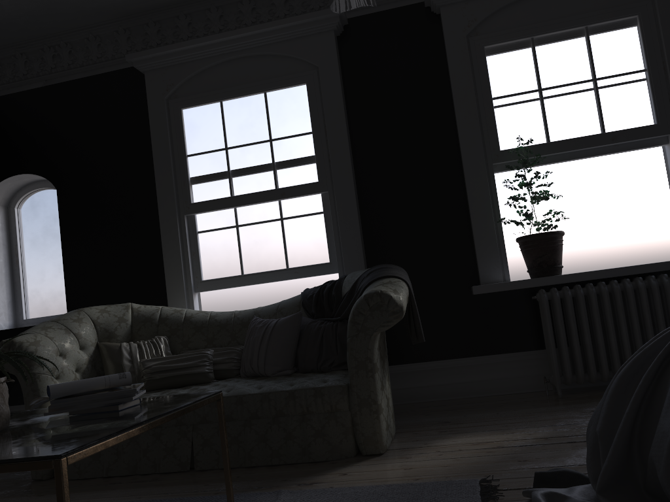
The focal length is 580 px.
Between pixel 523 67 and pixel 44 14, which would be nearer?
pixel 523 67

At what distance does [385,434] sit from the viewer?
3.37 metres

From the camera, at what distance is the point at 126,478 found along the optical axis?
353 centimetres

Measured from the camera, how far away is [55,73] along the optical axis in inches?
228

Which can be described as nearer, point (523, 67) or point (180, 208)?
point (523, 67)

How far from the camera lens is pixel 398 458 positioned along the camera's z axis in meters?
3.21

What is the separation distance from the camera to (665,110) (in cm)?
458

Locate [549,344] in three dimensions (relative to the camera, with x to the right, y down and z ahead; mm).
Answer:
(1629, 624, 4397)

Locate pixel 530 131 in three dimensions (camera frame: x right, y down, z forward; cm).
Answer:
(162, -109, 480)

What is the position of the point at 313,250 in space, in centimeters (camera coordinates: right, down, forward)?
(-19, -11, 516)

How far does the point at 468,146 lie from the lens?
4839mm

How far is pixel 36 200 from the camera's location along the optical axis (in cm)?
618

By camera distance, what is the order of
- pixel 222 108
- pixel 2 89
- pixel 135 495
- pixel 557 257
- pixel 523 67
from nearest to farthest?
pixel 135 495, pixel 557 257, pixel 523 67, pixel 222 108, pixel 2 89

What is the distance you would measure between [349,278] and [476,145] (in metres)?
1.62

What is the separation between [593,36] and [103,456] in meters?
4.85

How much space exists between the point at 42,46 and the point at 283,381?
4395 mm

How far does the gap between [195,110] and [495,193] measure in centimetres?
283

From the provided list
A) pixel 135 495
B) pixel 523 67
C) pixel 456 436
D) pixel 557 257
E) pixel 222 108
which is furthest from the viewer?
pixel 222 108

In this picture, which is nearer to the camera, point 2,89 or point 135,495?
point 135,495

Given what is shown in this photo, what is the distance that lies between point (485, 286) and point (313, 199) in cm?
169

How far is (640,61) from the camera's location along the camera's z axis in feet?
15.3

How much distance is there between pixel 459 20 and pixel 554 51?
0.83m

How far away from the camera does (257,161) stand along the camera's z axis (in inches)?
207
